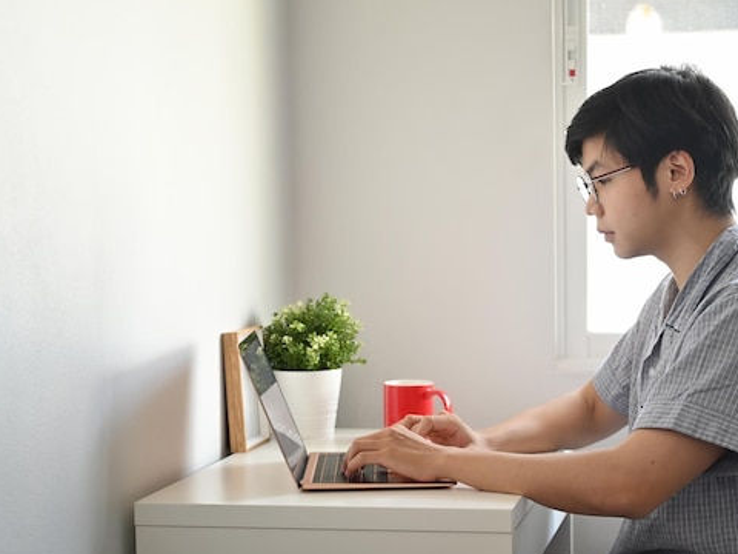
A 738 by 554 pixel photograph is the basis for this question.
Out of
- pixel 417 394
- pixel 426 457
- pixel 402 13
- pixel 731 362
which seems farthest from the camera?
pixel 402 13

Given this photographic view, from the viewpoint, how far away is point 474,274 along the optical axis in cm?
241

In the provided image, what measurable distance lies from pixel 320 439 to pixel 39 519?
777 mm

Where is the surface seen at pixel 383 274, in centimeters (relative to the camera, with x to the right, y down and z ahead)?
(3, -1, 246)

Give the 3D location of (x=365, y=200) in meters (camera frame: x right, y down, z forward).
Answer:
(-0.01, -0.17, 2.46)

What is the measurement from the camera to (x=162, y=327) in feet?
5.77

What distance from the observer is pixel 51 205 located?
1.41 m

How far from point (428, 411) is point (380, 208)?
1.86 feet

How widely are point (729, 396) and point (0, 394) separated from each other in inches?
34.3

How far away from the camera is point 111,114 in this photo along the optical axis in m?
1.58

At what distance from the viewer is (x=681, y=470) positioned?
1.37 m

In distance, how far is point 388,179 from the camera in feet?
8.03

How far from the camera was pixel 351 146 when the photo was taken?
8.09 ft

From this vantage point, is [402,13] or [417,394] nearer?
[417,394]

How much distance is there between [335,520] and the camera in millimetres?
1551

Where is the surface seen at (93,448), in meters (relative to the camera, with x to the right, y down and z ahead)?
(-0.38, 0.23, 1.53)

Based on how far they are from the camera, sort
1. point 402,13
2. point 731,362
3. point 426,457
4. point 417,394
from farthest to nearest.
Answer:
point 402,13
point 417,394
point 426,457
point 731,362

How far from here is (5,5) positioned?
51.9 inches

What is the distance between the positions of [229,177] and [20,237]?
76 cm

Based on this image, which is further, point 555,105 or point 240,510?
point 555,105

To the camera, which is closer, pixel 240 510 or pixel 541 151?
pixel 240 510

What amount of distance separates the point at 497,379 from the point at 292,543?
936 mm

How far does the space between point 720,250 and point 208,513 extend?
81cm
